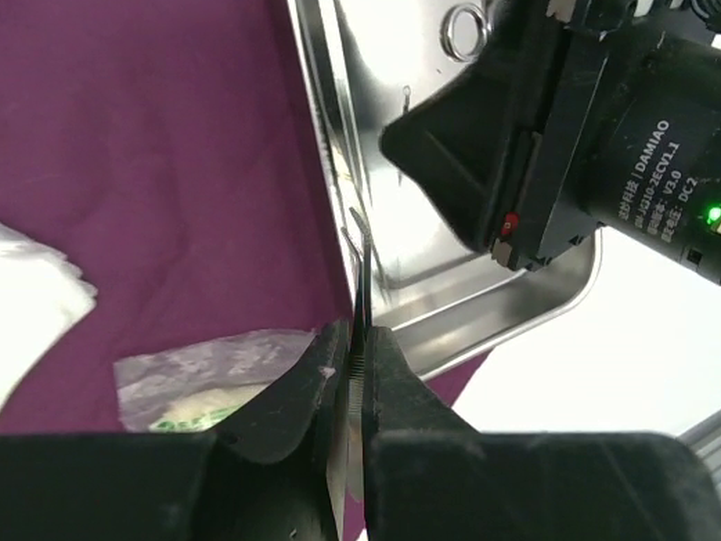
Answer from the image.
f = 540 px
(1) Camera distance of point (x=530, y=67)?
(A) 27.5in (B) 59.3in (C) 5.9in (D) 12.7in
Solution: (C)
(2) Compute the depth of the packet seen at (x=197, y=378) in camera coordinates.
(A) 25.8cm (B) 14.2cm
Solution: (A)
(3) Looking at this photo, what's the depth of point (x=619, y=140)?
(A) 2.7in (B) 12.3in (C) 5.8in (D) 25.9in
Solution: (C)
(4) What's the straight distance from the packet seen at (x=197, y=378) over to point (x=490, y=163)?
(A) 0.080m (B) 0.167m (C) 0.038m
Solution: (B)
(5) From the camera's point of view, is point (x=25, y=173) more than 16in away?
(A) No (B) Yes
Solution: (A)
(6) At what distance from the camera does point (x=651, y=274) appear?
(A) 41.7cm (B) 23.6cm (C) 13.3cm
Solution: (A)
